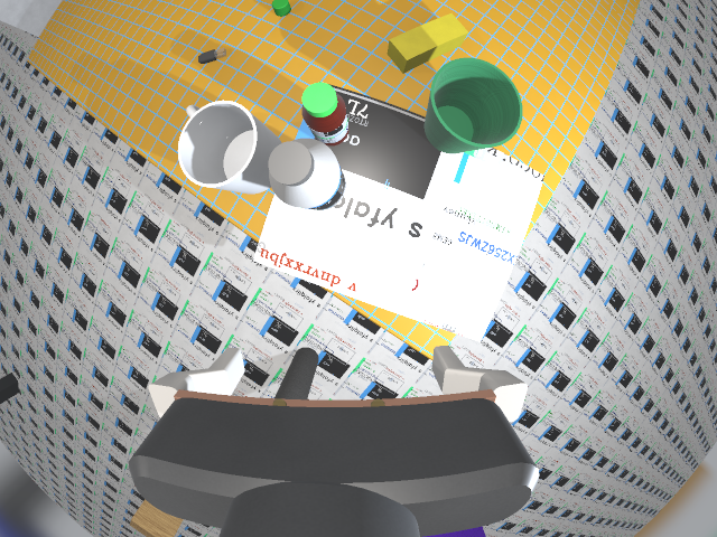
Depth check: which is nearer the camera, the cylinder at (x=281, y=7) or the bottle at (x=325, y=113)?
The bottle.
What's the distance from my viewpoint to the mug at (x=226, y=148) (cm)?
About 34.0 cm.
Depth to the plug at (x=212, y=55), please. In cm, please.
About 31.2 cm.
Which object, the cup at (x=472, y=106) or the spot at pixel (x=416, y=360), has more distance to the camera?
The spot at pixel (x=416, y=360).
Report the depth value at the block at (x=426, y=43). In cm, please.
About 28.6 cm.
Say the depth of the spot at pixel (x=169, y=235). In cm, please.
About 102.7 cm.
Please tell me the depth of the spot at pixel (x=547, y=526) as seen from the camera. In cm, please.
About 131.8 cm.
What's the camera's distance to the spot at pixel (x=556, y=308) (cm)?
About 105.3 cm.
